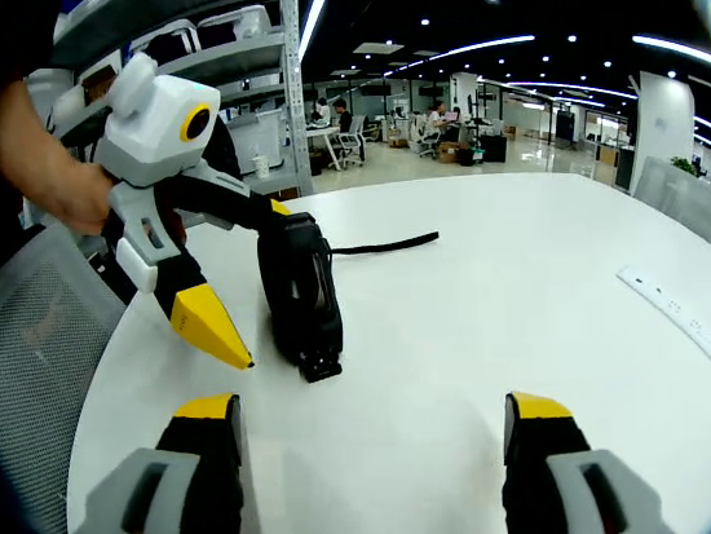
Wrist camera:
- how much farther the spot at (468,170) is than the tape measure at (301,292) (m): 3.61
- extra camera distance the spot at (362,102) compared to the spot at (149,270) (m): 5.42
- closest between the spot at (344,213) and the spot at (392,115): spot at (344,213)
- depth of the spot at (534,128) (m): 4.69
